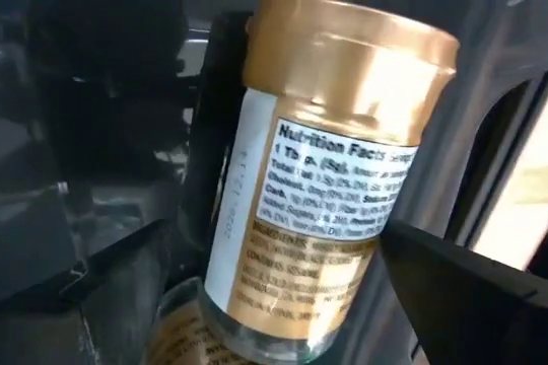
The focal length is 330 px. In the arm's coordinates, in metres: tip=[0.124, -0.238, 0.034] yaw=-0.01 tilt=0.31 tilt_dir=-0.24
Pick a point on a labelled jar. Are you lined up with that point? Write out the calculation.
Labelled jar: pixel (349, 65)
Spot straight below the gripper: (283, 236)
Error right in the picture: about 0.005 m
Error up in the picture: about 0.055 m
Picture right, in the arm's axes = (cos(yaw), sin(yaw)) = (cos(-0.01), sin(-0.01)) = (1.000, -0.010)
Picture up, in the arm's axes = (-sin(yaw), cos(yaw)) = (0.010, 1.000)
Move = error right * picture right + error up * picture up = 0.005 * (1.000, -0.010) + 0.055 * (0.010, 1.000) = (0.006, 0.055) m
Goal = tip + move = (0.124, -0.238) + (0.006, 0.055) = (0.130, -0.183) m
Distance to move = sqrt(0.006^2 + 0.055^2) = 0.055 m
Lined up (within 0.02 m)? 0.055 >= 0.02, so no
